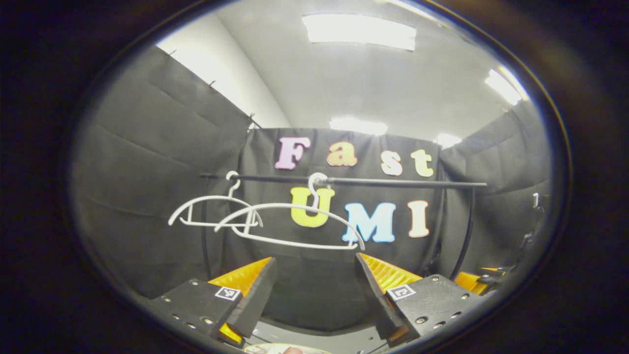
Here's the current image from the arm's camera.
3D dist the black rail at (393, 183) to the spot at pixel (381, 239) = 30.5 inches
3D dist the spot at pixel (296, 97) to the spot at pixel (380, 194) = 90.7 inches
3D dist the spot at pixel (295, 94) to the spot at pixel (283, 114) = 21.9 inches
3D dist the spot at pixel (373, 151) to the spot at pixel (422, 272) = 44.5 inches
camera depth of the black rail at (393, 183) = 14.0 inches
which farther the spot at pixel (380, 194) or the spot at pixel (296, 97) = the spot at pixel (296, 97)
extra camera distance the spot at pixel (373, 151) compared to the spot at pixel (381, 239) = 11.0 inches
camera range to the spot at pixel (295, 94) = 90.6 inches
